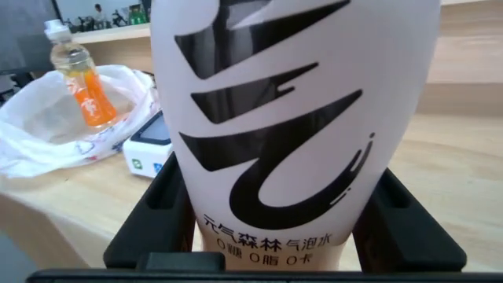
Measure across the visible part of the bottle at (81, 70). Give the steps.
Real size: about 6.4 cm
Edges: (65, 80), (93, 64)
Size in the image = sqrt((93 - 65)^2 + (80 - 64)^2) = 32 px
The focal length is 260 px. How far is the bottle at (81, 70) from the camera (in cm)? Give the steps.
Distance = focal length * real size / size in the image = 260 * 6.4 / 32 = 52.0 cm
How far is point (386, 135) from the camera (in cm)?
6.2
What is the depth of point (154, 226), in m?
0.07
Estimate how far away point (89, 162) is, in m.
0.48
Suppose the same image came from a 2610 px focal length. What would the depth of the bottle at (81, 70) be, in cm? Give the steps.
Distance = focal length * real size / size in the image = 2610 * 6.4 / 32 = 522.0 cm
